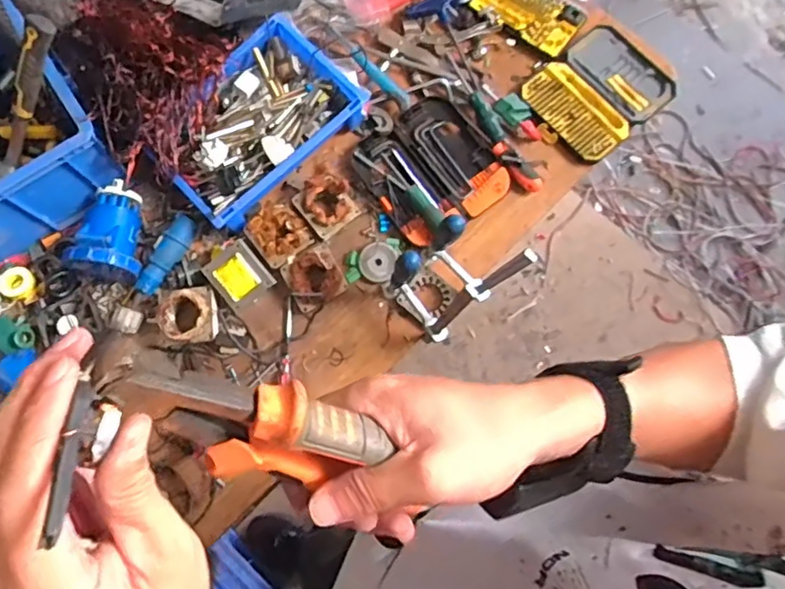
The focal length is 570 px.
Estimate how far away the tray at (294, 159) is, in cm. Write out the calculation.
Edges: (181, 192), (330, 58)
Physical span ≈ 32.3 cm
Span in the image = √((330 − 181)² + (192 − 58)²) = 200 px
Depth = focal length × physical span / span in the image = 570 × 32.3 / 200 = 92.1 cm
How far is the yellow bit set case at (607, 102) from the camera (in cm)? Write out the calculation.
Edges: (550, 130), (645, 52)
Physical span ≈ 21.4 cm
Span in the image = √((645 − 550)² + (130 − 52)²) = 123 px
Depth = focal length × physical span / span in the image = 570 × 21.4 / 123 = 99.2 cm
